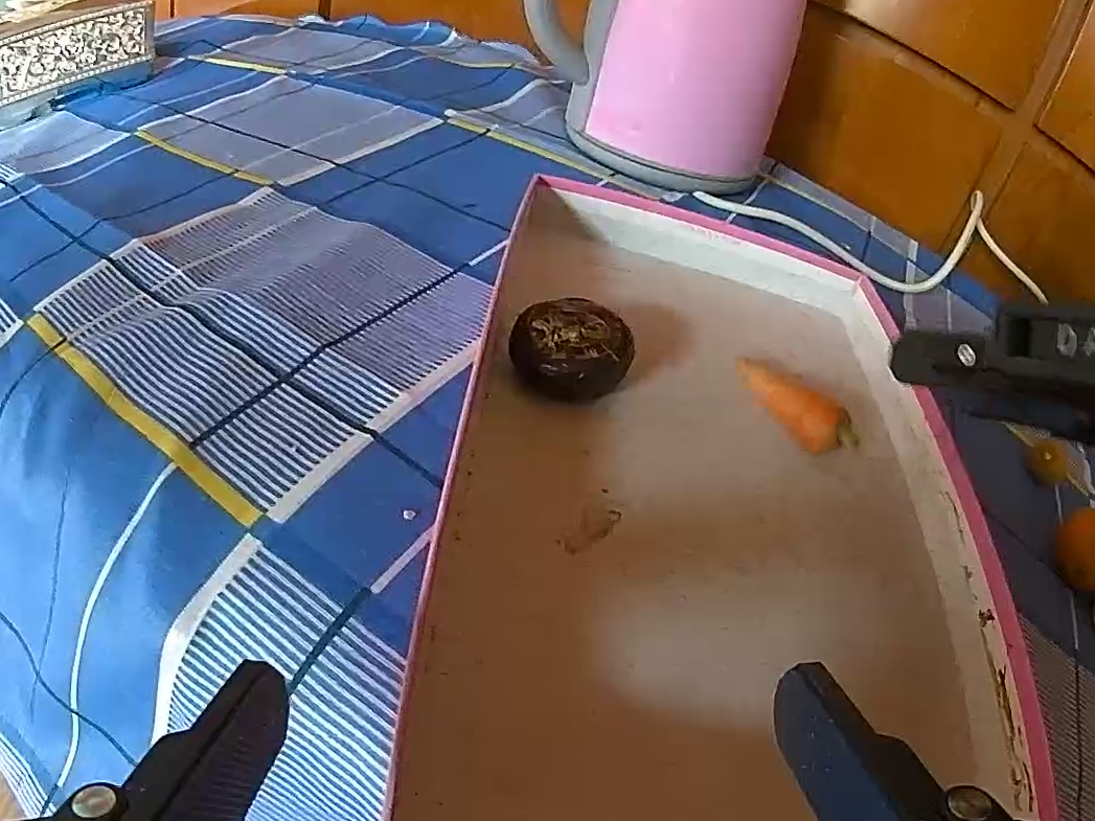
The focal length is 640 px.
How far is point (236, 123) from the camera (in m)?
0.362
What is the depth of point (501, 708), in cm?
15.0
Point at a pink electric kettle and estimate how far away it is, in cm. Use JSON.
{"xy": [687, 6], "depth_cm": 29.4}
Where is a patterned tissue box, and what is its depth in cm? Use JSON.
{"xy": [65, 53], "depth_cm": 34.0}
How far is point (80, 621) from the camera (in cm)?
16.6
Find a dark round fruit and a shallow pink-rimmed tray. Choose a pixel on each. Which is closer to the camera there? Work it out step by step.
Dark round fruit: at (572, 348), depth: about 21.1 cm
Shallow pink-rimmed tray: at (996, 592), depth: about 17.5 cm
Comparison: 17.5 < 21.1
Closer to the camera: shallow pink-rimmed tray
